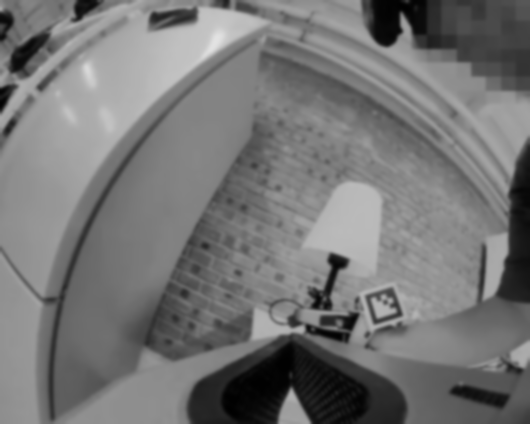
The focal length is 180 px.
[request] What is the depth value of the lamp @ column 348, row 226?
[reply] 11.5 inches
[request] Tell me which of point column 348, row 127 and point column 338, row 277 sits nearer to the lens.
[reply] point column 338, row 277
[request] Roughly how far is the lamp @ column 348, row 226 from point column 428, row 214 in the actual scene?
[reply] 47.5 inches
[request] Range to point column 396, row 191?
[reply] 39.5 inches
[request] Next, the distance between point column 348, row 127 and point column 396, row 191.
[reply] 21.2 inches
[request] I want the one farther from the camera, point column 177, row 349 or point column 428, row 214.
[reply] point column 428, row 214
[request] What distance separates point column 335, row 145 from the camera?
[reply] 41.8 inches
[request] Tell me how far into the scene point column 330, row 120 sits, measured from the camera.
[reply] 44.8 inches
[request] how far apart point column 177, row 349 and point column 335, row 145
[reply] 53.8 inches
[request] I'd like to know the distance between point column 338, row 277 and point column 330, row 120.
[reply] 39.5 inches
